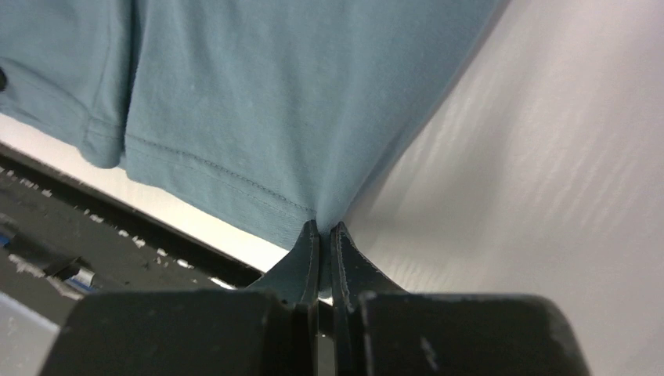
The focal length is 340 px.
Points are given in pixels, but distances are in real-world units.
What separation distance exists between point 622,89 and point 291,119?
4.41 inches

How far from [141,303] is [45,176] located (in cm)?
24.1

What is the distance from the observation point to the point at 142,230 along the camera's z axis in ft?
0.648

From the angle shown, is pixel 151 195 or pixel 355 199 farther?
pixel 151 195

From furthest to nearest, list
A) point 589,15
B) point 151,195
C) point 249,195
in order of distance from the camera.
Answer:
point 151,195
point 249,195
point 589,15

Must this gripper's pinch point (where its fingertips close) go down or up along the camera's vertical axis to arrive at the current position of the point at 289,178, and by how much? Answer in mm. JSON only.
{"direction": "up", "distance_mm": 22}

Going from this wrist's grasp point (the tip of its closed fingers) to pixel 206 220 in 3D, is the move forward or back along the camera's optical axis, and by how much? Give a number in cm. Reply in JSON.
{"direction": "forward", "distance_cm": 2.9}

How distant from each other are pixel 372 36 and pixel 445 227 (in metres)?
0.077

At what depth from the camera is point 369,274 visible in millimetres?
87

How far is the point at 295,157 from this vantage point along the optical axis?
144 mm

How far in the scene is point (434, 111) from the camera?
0.122 meters

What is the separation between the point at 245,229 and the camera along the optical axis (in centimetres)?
16.5

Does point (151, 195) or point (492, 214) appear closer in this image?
point (492, 214)

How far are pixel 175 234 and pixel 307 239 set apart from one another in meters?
0.111

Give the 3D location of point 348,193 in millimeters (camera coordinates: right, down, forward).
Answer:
(8, 2, 140)

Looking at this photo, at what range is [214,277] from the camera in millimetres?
189

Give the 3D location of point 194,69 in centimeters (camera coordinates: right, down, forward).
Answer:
(-5.9, -5.2, 14.6)

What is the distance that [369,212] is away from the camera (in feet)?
0.471

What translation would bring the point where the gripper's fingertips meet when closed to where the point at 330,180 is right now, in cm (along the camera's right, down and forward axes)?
(0.1, -2.1, -0.8)

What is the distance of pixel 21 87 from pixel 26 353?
9.72 inches

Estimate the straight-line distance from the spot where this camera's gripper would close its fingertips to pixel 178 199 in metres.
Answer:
0.086

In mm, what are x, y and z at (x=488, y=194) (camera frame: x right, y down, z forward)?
(58, 2, 125)

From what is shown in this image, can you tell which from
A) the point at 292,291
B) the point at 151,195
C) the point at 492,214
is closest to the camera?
the point at 292,291

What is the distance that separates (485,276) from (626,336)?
0.053 meters

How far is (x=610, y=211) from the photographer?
114 mm

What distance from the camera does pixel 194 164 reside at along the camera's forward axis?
16.2 cm
